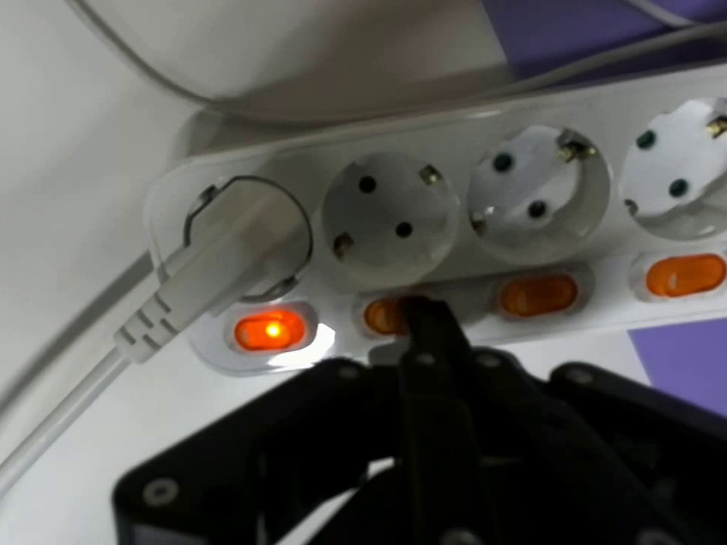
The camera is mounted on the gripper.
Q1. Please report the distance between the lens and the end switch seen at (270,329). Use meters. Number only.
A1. 0.176

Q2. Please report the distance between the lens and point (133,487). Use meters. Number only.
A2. 0.084

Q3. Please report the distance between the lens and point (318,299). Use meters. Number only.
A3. 0.173

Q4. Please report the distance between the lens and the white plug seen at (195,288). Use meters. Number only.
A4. 0.147

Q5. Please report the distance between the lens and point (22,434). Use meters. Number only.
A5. 0.229

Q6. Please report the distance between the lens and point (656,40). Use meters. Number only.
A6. 0.181

